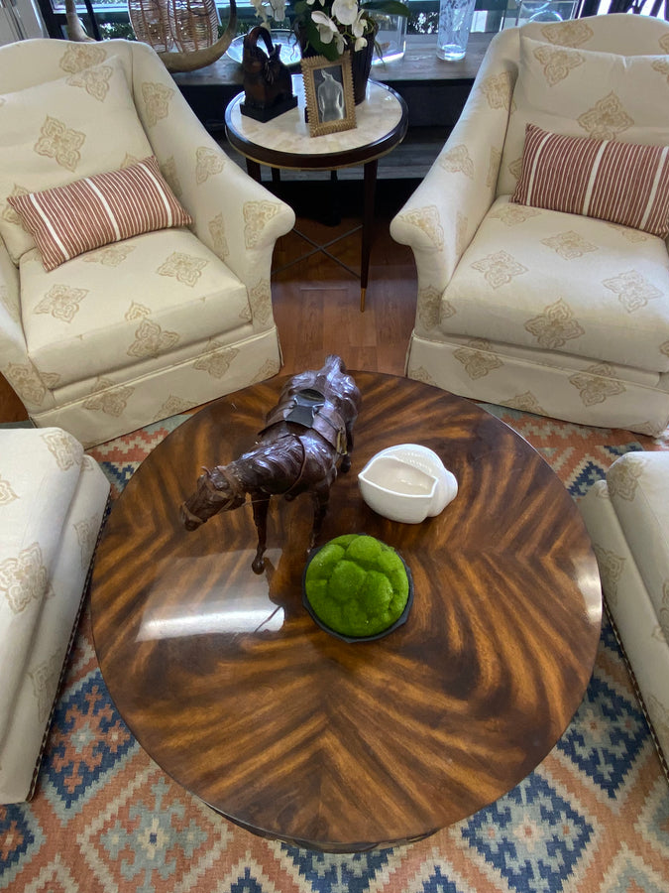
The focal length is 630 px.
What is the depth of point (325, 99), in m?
1.84
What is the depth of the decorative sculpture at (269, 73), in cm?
195.2
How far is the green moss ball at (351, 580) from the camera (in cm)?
103.9
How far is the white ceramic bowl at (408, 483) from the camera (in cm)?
118.8
